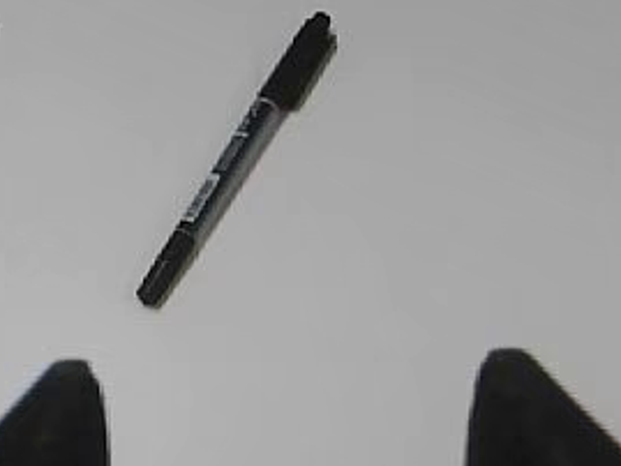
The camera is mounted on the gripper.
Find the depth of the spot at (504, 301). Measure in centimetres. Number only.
39.1
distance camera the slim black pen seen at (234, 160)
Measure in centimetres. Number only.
40.8
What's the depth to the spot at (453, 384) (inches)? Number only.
14.8
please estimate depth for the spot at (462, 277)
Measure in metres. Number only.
0.395
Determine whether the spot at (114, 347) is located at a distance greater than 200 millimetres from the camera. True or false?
true
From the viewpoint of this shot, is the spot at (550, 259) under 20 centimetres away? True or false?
false
